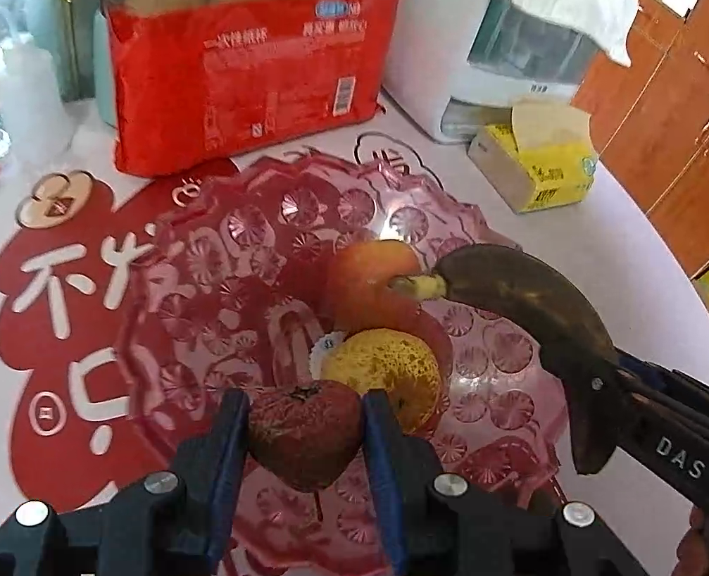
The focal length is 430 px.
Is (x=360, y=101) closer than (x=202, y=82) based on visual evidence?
No

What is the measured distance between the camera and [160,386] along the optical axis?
19.4 cm

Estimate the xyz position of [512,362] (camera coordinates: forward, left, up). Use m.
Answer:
(0.283, -0.110, -0.051)

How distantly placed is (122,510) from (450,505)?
6.0cm

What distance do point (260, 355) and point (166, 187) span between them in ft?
0.584

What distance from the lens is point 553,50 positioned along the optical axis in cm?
42.2

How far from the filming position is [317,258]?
322mm

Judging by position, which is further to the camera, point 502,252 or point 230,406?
point 502,252

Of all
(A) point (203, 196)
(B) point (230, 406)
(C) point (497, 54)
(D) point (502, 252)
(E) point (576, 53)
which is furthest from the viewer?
(E) point (576, 53)

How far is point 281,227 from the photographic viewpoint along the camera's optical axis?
1.001 ft

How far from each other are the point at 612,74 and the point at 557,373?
1990mm

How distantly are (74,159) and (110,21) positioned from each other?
0.516ft

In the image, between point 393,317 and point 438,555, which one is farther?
point 393,317

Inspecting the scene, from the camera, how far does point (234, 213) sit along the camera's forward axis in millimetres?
278

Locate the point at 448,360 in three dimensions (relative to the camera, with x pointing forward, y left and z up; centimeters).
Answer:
(31.0, -7.0, -5.2)

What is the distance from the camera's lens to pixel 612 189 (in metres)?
0.566

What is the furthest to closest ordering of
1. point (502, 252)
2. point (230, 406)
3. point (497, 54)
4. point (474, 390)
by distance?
point (497, 54) > point (474, 390) > point (502, 252) > point (230, 406)

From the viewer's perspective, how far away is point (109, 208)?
31.7 centimetres

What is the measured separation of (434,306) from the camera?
1.077 ft

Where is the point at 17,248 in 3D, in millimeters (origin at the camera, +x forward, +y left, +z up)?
(271, 269, 34)

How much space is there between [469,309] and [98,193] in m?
0.321

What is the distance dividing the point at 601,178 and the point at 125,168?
63.2 centimetres

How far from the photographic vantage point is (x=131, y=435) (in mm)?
228
